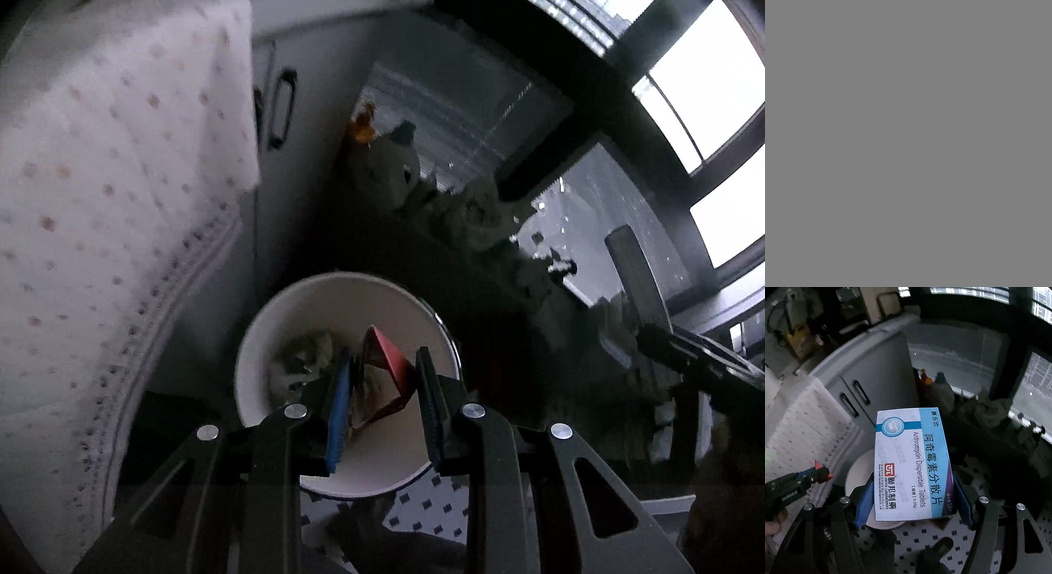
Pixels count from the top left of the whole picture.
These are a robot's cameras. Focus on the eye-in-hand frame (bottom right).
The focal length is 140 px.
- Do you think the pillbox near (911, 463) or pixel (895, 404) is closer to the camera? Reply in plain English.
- The pillbox near (911, 463) is the nearer one.
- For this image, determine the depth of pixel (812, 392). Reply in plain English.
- Around 28.1 cm.
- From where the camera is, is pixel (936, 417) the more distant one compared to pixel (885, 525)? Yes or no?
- no
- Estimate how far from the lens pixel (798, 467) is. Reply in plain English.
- It's about 30.0 cm away.
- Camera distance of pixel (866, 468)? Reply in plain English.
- That's 43.5 cm.
